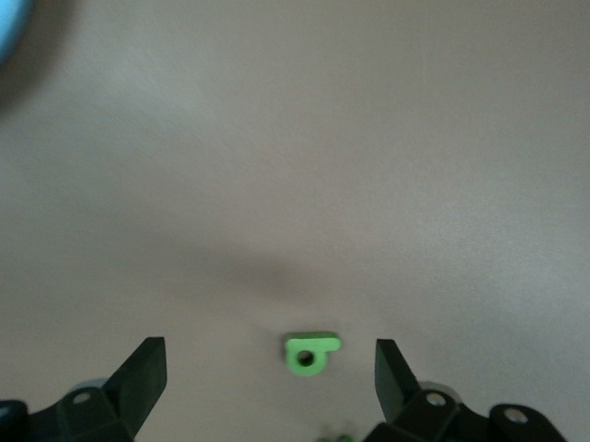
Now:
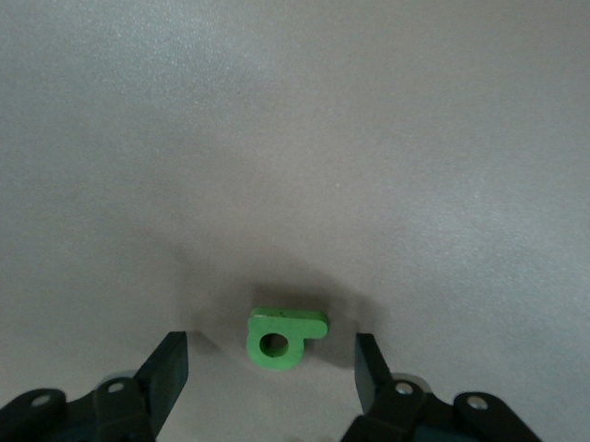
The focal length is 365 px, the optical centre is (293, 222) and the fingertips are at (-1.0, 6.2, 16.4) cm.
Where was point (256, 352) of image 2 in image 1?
[294, 364]
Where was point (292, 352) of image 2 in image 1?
[319, 361]
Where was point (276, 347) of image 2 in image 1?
[306, 359]
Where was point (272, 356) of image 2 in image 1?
[306, 365]
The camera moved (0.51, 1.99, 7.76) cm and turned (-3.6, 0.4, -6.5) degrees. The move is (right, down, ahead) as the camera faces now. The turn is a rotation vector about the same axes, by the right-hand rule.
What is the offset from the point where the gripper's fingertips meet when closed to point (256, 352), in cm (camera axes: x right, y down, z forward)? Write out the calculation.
In image 1: (294, 364)
Lens distortion: small
With the camera's turn undone = (294, 364) rotated by (3.6, -0.4, 6.5) degrees = (277, 337)
Parallax in x = 277 − 256 = 21 px
Pixels from centre = 277 − 293 = -16 px
Depth = (focal length × move right − pixels from centre × move ahead) / parallax = (365 × 0.51 − (-16) × 7.76) / 21 = (186.15 − (-124.16)) / 21 = 310.31 / 21 = 14.8 cm
Right of the camera = (x − centre x) × depth / focal length = (256 − 293) × 14.8 / 365 = -1.5 cm
Down from the camera = (y − centre y) × depth / focal length = (352 − 222) × 14.8 / 365 = 5.3 cm
Offset = (right, down, depth) − fingertips = (-1.5, 5.3, 14.8) − (-1.0, 6.2, 16.4) = (-0.5, -0.9, -1.6) cm
Between the fingers? maybe
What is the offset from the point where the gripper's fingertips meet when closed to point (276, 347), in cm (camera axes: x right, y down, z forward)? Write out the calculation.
In image 1: (306, 359)
Lens distortion: small, but there's too little parallax to triangulate reliably
Estimated depth ≈ 15.3 cm
Right of the camera = (x − centre x) × depth / focal length = (276 − 293) × 15.3 / 365 = -0.7 cm
Down from the camera = (y − centre y) × depth / focal length = (347 − 222) × 15.3 / 365 = 5.2 cm
Offset = (right, down, depth) − fingertips = (-0.7, 5.2, 15.3) − (-1.0, 6.2, 16.4) = (0.3, -1.0, -1.1) cm
Between the fingers? maybe
